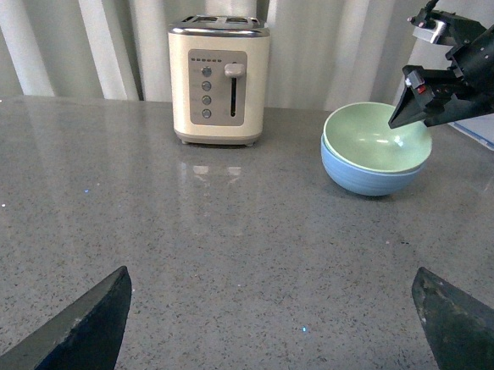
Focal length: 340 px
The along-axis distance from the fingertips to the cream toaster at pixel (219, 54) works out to 44.4cm.
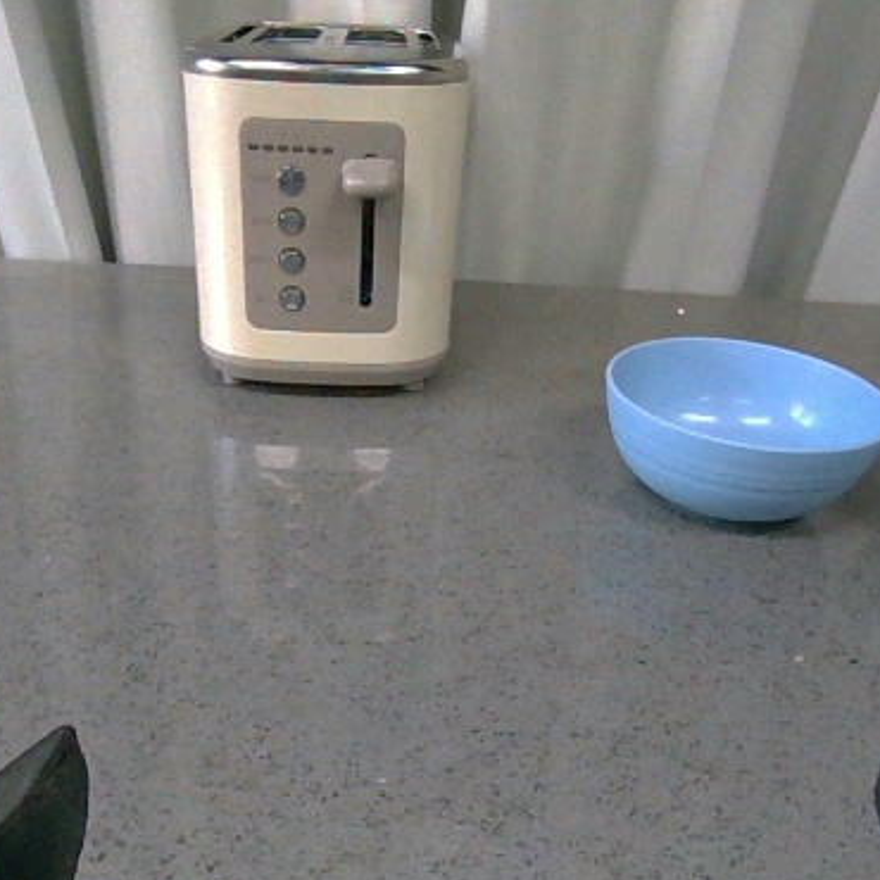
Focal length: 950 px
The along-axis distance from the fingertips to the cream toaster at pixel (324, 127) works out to 44.4cm.
